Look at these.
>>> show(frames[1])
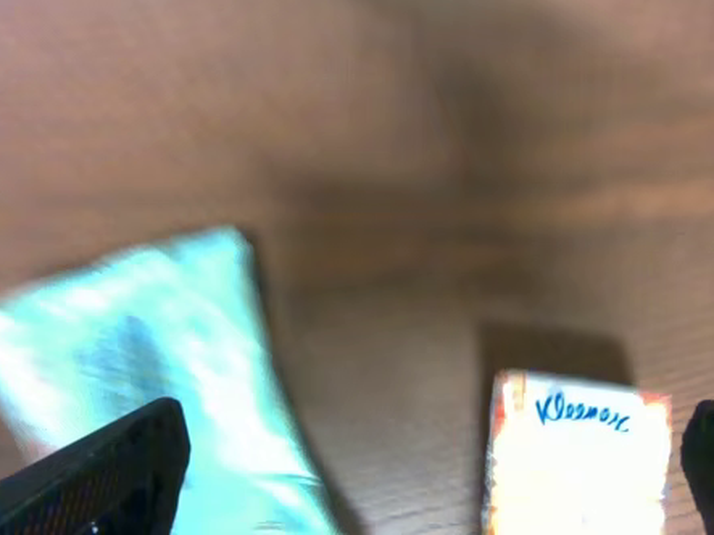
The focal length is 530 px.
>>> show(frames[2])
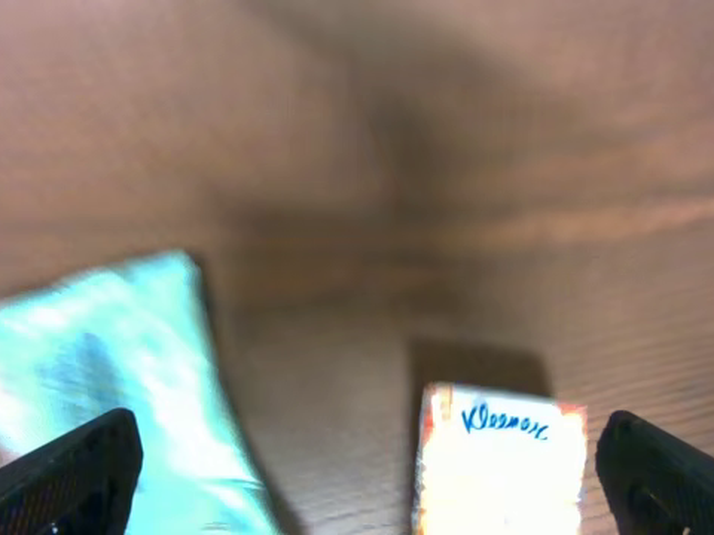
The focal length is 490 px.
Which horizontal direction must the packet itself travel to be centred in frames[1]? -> Left.
